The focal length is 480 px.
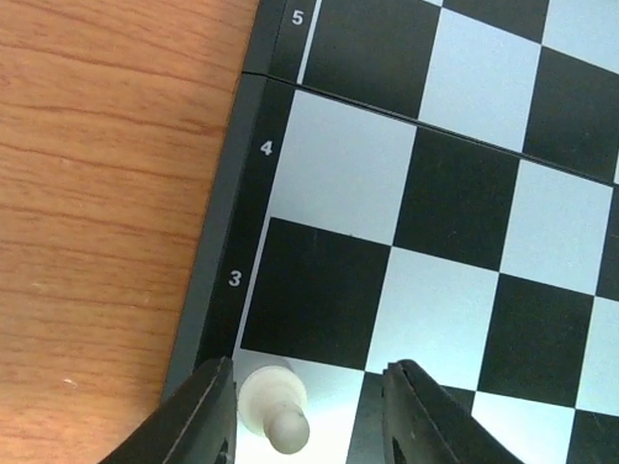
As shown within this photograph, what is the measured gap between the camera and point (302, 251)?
117 millimetres

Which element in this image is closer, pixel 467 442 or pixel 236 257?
pixel 467 442

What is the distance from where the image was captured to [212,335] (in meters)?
0.11

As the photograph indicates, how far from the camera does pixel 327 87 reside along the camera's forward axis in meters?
0.12

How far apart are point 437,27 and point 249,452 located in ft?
0.38

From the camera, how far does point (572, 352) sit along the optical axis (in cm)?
13.5

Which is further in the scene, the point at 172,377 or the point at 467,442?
the point at 172,377

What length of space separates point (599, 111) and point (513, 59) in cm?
3.1

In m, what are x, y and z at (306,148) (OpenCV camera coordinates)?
(-0.001, -0.020, 0.117)

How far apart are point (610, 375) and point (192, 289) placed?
0.12 metres

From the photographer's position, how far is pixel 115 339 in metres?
0.12

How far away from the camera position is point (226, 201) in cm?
11.3

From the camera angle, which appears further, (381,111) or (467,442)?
(381,111)

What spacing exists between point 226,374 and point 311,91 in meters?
0.07

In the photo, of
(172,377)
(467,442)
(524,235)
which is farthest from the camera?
(524,235)

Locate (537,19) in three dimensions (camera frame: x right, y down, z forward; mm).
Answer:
(64, -60, 133)

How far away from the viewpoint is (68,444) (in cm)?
11.8

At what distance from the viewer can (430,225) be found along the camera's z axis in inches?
4.90

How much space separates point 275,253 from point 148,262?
34 millimetres

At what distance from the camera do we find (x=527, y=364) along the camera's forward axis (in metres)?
0.13

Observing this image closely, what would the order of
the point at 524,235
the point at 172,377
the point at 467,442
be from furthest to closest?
the point at 524,235, the point at 172,377, the point at 467,442

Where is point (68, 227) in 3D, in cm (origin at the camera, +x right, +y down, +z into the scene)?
(-6.0, -0.1, 11.8)

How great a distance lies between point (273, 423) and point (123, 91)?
0.09m
